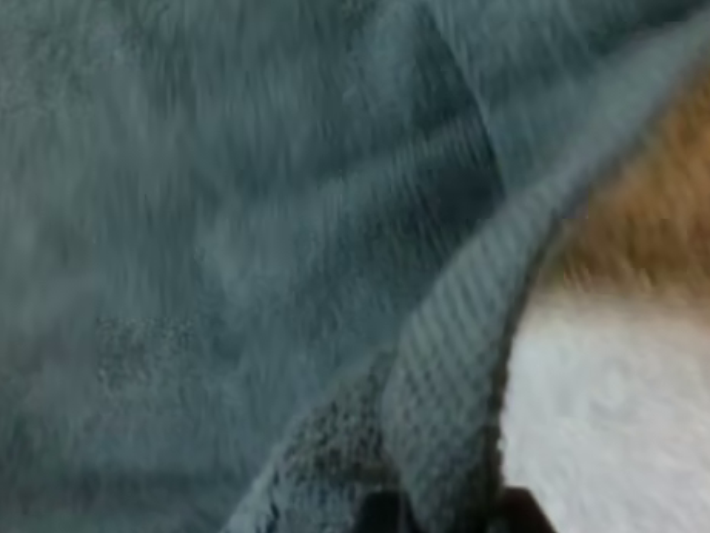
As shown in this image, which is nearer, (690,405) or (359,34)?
(359,34)

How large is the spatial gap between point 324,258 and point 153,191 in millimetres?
39

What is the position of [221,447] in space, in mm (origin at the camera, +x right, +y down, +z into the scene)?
(-27, 37, 190)

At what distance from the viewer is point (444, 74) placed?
151 millimetres

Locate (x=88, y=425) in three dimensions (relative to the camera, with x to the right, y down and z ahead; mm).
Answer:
(-58, 35, 206)

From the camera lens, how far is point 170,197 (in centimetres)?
18.3

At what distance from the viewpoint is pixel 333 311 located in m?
0.17

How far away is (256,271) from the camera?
178mm

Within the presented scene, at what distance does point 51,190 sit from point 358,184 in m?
0.07

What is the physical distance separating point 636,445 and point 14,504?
0.14 meters

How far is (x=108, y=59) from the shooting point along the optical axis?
0.18 m

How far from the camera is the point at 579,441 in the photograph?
0.22 metres

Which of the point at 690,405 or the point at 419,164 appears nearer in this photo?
the point at 419,164

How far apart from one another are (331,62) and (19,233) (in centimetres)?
8.2

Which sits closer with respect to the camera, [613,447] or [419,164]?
[419,164]

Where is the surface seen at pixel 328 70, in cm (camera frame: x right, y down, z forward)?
(-0.4, -3.3, 16.1)

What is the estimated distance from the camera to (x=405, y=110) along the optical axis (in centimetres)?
15.6

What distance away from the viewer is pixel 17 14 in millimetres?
186

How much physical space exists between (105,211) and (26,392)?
50mm

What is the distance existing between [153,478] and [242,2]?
9.9 centimetres

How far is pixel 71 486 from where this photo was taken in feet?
0.69
